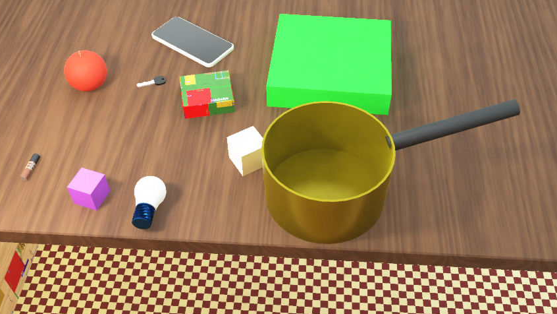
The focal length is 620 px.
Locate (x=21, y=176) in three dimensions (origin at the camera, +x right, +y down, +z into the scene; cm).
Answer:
(-36.3, 2.7, 87.2)

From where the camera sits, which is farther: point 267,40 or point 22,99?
point 267,40

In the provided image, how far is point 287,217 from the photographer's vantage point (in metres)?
0.790

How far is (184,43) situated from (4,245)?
0.697 meters

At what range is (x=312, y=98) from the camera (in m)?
0.948

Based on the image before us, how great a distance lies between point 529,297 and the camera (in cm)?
147.4

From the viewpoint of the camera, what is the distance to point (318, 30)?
3.361 feet

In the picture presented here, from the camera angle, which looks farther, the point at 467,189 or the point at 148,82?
the point at 148,82

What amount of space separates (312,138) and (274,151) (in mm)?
67

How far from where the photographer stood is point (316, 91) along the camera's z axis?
93.5 cm

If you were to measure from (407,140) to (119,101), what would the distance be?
46.3 centimetres

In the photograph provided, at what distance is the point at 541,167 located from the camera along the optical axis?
88.6 cm

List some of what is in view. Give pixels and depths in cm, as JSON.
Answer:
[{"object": "pot", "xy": [342, 165], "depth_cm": 88.7}, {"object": "key", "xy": [155, 81], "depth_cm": 100.8}, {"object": "box", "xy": [207, 94], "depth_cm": 95.3}, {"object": "phone", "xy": [193, 41], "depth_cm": 106.5}]

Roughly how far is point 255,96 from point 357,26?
212 mm

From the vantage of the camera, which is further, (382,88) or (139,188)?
(382,88)

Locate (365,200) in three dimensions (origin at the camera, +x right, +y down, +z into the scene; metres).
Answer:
(0.105, 0.052, 0.749)

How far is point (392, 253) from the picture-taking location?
0.800 meters

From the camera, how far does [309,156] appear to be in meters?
0.898
